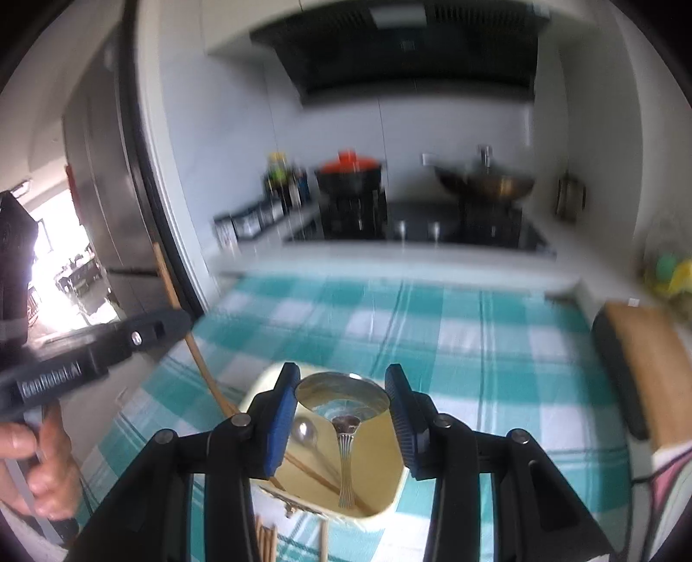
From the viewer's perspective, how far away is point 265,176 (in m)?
1.004

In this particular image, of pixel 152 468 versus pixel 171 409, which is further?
pixel 171 409

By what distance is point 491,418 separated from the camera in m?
0.295

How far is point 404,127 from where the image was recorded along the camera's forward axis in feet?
2.799

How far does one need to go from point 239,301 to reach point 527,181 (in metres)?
0.834

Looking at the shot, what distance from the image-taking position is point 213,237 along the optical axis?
2.584ft

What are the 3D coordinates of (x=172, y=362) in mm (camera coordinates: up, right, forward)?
(-137, -359, 474)

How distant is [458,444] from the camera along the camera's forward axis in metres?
0.065

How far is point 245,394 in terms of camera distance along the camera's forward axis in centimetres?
39.4

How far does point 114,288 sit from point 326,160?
137.4cm

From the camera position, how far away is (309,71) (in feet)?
2.253

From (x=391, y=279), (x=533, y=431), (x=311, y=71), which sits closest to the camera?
(x=533, y=431)

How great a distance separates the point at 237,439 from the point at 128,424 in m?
0.497

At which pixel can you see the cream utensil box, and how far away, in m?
(380, 497), 0.237 m

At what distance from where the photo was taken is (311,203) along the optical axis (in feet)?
3.568

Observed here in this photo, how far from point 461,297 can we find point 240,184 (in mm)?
835

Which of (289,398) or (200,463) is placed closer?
(200,463)

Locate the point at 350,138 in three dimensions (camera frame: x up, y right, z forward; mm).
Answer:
(652, 40, 945)
